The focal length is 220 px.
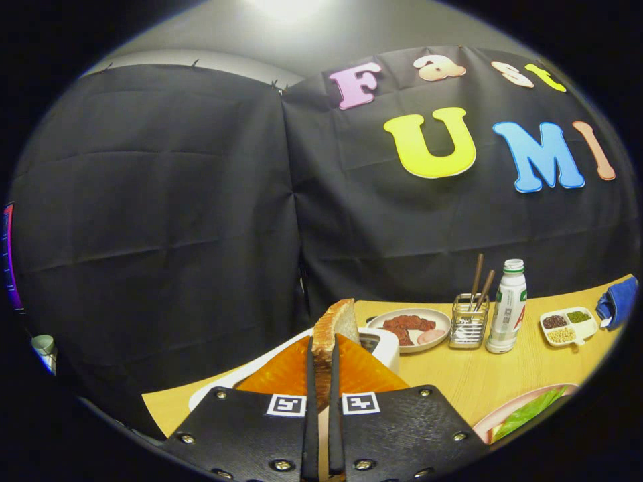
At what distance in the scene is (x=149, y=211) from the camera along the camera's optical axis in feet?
1.670

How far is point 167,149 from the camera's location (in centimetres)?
54.6

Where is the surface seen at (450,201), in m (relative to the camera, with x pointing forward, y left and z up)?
(0.587, -0.398, 0.143)

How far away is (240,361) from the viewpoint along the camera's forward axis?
0.645 m

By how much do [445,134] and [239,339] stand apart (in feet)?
3.526

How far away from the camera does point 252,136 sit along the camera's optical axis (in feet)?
2.622

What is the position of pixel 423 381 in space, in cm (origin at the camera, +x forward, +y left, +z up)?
(26.0, -16.9, -26.4)

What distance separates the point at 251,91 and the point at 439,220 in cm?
107.4

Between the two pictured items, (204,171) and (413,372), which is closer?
(413,372)

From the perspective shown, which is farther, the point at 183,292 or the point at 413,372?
the point at 183,292

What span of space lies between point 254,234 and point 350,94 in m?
0.793

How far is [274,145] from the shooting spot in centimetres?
88.1

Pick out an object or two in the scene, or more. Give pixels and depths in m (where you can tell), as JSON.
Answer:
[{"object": "pink tray", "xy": [497, 416]}, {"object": "white bottle", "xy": [507, 307], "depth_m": 0.247}, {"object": "white plate", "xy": [254, 367]}, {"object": "blue cloth", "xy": [619, 301]}, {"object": "wooden table", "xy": [492, 375]}, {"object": "white toaster", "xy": [385, 345]}]

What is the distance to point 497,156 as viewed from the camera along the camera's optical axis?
18.67 inches

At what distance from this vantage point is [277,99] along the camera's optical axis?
0.913 metres

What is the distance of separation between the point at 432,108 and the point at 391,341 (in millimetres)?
834

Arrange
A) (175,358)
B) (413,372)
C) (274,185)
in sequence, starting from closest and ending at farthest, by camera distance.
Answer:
(413,372)
(175,358)
(274,185)

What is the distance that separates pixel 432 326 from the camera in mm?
420
